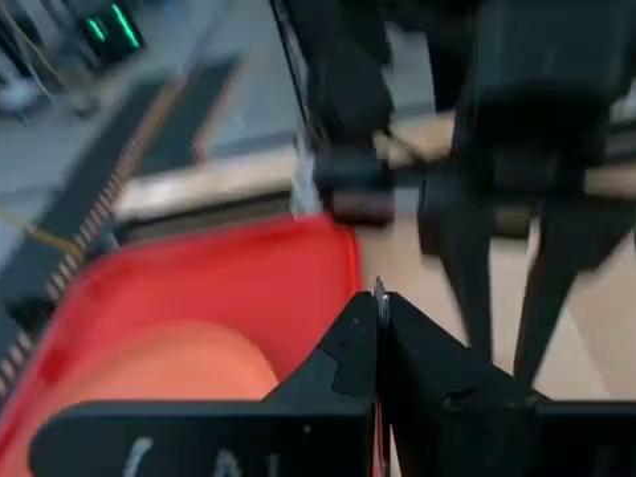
point (266, 77) z-depth = 116 in
sensor-to-point (531, 339) distance = 6 in
point (551, 171) camera range = 7 in
range to point (7, 256) = 88 in
point (277, 212) to point (531, 339) straight line = 16 in
distance from point (7, 256) to point (266, 77) = 73 in
point (167, 51) vs point (537, 297) depth delta = 148 in
